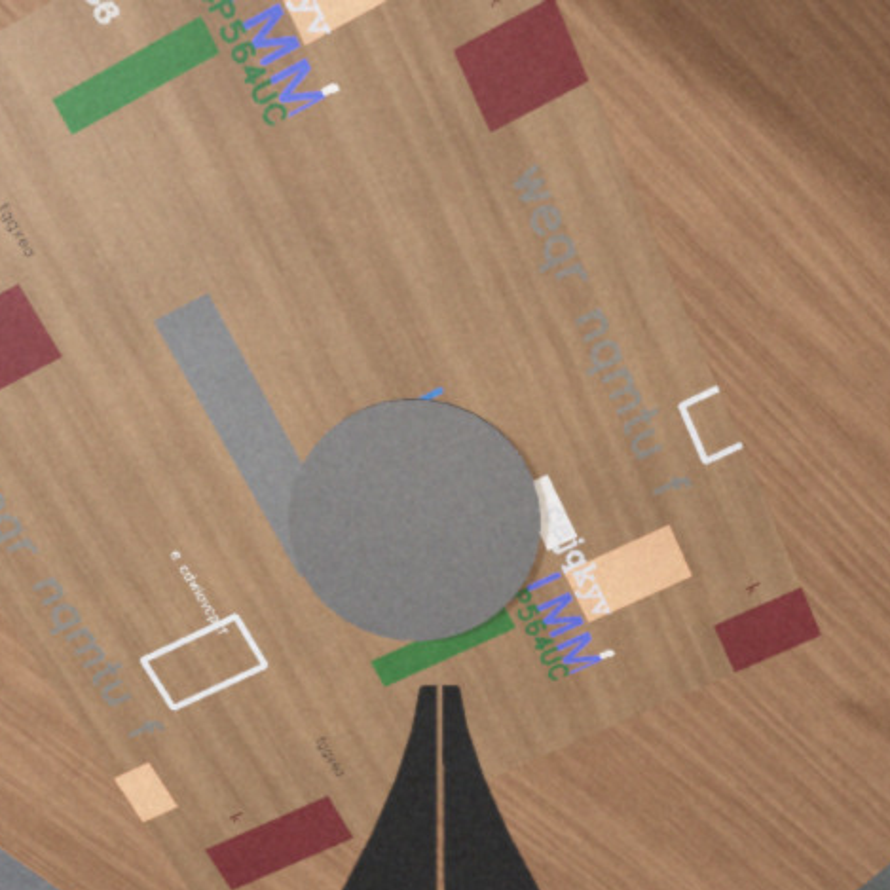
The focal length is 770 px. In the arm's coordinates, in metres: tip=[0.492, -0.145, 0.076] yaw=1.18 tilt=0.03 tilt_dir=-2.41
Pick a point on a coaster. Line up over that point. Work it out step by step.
Coaster: at (414, 520)
Going straight down, the gripper lands at: (447, 490)
Error right in the picture ≈ -0.013 m
Error up in the picture ≈ -0.013 m
Picture right, in the arm's axes = (cos(yaw), sin(yaw)) = (cos(1.18), sin(1.18)) = (0.381, 0.925)
Picture up, in the arm's axes = (-sin(yaw), cos(yaw)) = (-0.925, 0.381)
Move = error right × picture right + error up × picture up = -0.013 × (0.381, 0.925) + (-0.013) × (-0.925, 0.381) = (0.007, -0.017) m
Target = tip + move = (0.492, -0.145) + (0.007, -0.017) = (0.499, -0.162) m
Distance to move = √(0.007² + (-0.017)²) = 0.018 m
Lined up already (within 0.02 m)? 0.018 < 0.02, so yes
